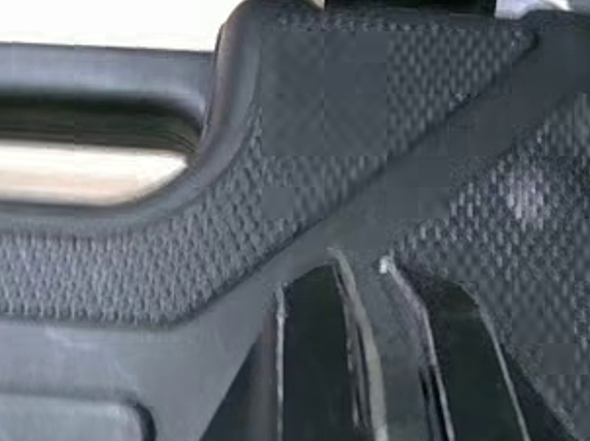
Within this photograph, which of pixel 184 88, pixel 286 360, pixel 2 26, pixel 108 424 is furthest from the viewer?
pixel 2 26

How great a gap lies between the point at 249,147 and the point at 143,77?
0.143 feet

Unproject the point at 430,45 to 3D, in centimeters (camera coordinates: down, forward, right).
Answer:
(-3.0, 13.8, 2.4)

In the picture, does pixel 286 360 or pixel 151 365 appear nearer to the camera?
pixel 286 360

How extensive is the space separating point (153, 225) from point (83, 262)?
12 millimetres

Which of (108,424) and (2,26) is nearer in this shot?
(108,424)

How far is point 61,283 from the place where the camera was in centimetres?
11.9

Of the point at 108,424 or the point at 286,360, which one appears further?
the point at 108,424

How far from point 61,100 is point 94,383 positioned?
0.074 metres

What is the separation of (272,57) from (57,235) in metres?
0.047

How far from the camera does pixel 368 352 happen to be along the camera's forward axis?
2.74 inches

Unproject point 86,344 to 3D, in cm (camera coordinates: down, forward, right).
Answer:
(1.8, 11.3, -3.1)

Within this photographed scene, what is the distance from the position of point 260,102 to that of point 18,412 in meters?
0.062

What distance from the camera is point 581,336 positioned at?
116 mm

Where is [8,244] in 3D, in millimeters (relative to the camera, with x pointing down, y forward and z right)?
(4, 126, -46)

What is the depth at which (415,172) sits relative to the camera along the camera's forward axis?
0.124 meters

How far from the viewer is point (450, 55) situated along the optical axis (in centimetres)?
13.7

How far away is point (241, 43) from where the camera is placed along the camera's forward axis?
139mm

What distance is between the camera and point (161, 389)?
4.20 inches

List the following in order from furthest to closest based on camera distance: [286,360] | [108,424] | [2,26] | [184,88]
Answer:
[2,26]
[184,88]
[108,424]
[286,360]

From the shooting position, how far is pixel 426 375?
0.220 feet

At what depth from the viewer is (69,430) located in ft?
0.356

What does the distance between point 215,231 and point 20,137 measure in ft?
0.243
